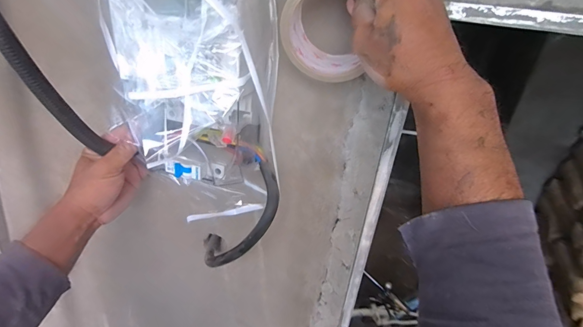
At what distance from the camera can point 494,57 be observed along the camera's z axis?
2.054 m

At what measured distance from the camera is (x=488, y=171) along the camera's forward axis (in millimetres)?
195

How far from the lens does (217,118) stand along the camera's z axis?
0.309 meters

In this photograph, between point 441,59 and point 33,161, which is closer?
point 441,59

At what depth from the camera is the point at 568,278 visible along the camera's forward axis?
1.713m

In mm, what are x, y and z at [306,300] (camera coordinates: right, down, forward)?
(25, 226, 520)

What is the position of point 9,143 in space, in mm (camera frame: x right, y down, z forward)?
(-504, -36, 575)

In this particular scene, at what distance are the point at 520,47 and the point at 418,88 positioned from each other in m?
2.185

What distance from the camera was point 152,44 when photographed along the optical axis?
30.3 cm

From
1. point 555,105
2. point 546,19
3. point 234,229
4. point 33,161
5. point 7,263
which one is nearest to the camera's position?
point 546,19

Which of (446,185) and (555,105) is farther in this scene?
(555,105)

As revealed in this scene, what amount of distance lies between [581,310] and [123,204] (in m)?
2.212

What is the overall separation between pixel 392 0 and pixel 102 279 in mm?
714

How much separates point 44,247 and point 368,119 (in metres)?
0.400

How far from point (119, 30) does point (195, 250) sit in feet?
1.178

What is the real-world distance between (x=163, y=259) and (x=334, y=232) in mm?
334

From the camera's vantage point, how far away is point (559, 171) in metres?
1.968

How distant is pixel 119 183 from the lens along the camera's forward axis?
39.9 cm

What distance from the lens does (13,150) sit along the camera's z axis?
582 mm

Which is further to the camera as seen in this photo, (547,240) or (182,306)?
(547,240)

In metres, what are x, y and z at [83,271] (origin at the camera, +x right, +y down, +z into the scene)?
(-0.421, 0.220, 0.647)

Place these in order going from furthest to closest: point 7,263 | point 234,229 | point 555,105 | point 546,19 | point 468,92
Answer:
point 555,105 > point 234,229 > point 7,263 > point 546,19 > point 468,92

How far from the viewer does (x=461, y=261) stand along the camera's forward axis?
19.2 cm
